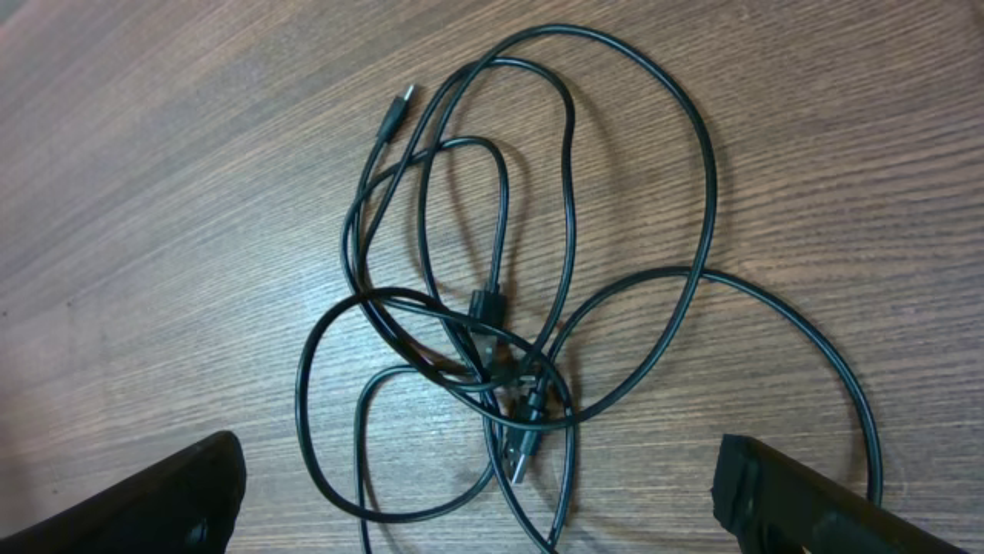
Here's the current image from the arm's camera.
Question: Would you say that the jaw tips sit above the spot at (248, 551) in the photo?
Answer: yes

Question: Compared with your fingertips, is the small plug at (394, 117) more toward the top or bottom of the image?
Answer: top

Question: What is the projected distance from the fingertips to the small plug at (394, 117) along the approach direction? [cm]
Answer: 16.4 cm

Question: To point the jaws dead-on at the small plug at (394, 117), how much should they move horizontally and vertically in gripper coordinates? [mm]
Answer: left by 43 mm and up by 42 mm

